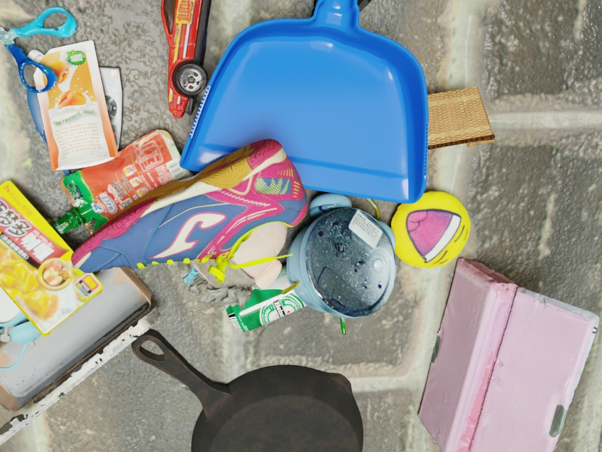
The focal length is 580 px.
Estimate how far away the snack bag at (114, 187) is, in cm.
60.8
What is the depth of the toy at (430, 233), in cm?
67.0
